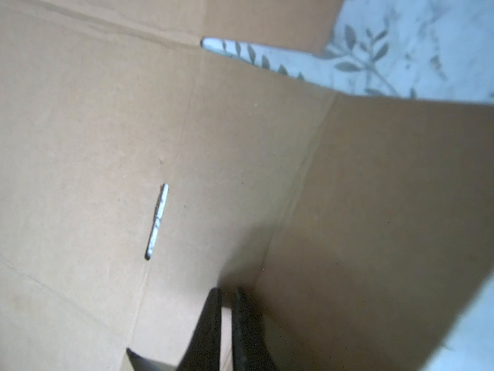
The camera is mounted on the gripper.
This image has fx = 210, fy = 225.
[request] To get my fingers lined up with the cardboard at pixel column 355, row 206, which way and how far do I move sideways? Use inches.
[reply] right 1.8
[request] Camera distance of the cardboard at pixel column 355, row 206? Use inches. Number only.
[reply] 3.0
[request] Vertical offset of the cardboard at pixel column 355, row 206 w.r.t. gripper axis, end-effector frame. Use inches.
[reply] up 1.8
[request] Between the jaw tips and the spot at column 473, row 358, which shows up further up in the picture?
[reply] the jaw tips
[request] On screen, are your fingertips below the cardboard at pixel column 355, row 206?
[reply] yes
